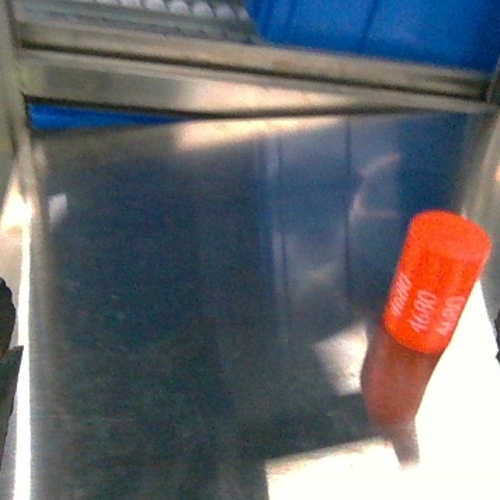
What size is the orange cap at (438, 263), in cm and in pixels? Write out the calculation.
Physical size ≈ 9.2 cm
Edge pixels: (403, 343), (460, 216)
Size in pixels = √((460 - 403)² + (343 - 216)²) = 139 px
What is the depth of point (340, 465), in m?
0.303
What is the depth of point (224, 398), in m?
0.336
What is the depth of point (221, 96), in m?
0.636
